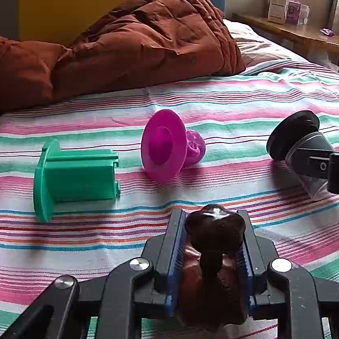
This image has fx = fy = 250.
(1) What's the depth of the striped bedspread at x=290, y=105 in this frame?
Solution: 31.7 cm.
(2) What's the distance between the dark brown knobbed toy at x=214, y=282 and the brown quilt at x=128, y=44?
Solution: 30.4 cm.
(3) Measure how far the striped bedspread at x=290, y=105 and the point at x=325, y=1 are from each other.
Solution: 149.5 cm.
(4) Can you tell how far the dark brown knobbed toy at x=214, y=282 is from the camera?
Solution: 9.4 cm.
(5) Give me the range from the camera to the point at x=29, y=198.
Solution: 17.9 cm.
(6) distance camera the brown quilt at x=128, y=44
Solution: 29.9 cm.
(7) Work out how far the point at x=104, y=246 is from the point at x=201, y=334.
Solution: 8.2 cm.
